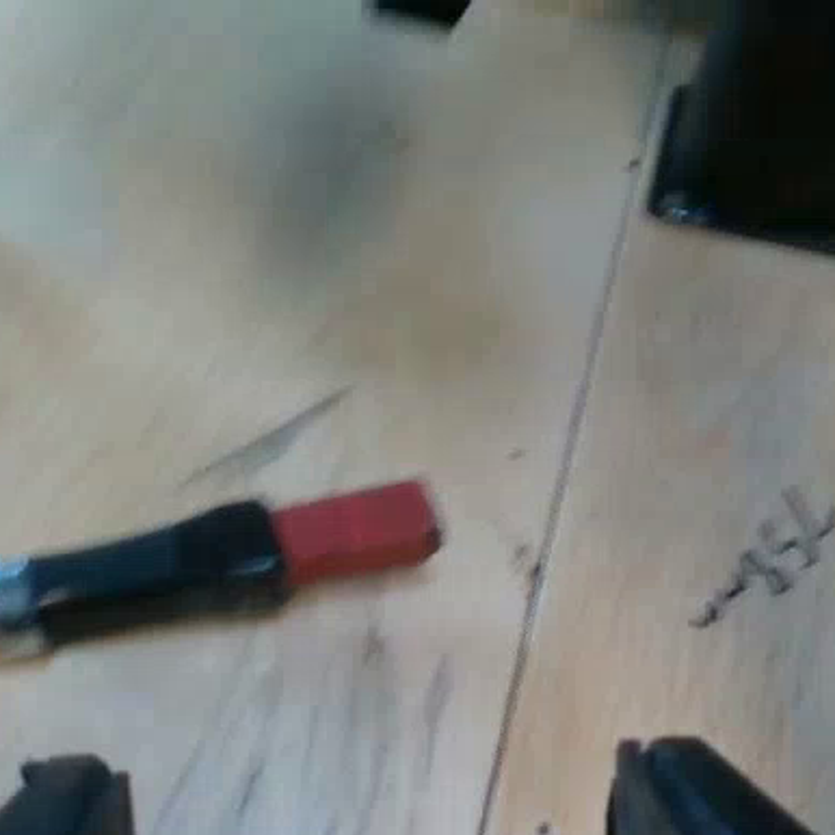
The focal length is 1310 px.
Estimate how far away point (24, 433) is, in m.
0.42
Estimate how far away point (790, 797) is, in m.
0.37
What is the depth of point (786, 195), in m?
0.49
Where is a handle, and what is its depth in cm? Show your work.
Position in the image: (219, 561)
Edges: (33, 599), (279, 550)
Span in pixels = sqrt((279 - 33)^2 + (599 - 550)^2) = 251 px
Actual span: about 6.9 cm
Depth = focal length * actual span / span in pixels = 1310 * 6.9 / 251 = 36.0 cm
